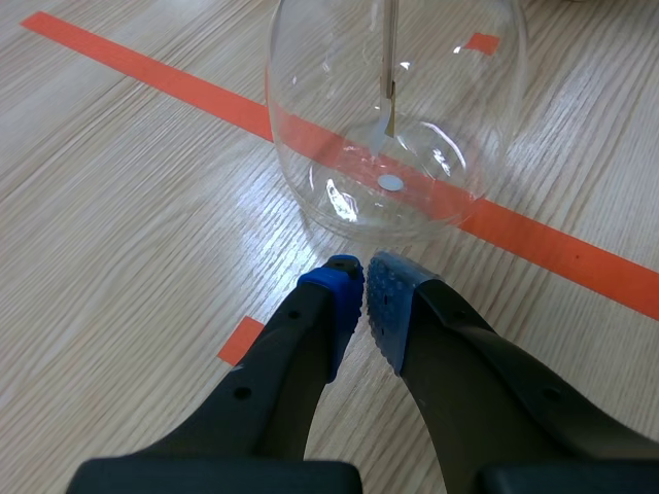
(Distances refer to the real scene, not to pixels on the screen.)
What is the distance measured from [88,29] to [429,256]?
0.301 meters

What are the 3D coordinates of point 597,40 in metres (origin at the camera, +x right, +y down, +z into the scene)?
(0.147, -0.120, 0.223)

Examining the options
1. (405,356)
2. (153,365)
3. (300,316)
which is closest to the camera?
(300,316)

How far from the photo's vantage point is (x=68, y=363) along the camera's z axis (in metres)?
0.167

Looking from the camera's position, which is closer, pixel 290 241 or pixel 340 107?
pixel 290 241

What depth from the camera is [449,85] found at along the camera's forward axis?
8.63 inches

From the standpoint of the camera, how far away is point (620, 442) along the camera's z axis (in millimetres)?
69

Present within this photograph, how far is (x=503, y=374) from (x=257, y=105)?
198 millimetres

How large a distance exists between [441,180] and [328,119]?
0.071 meters

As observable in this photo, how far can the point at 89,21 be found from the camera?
0.977 ft

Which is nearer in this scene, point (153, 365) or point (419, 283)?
point (419, 283)

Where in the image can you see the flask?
(396, 114)

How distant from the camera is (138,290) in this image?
0.180m

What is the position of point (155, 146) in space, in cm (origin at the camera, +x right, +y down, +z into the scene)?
(-9.8, -6.0, 22.3)

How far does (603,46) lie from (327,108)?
0.155 m

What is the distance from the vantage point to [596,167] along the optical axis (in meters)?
0.183

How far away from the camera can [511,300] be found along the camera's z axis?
157 mm

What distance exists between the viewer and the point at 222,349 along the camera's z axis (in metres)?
0.162
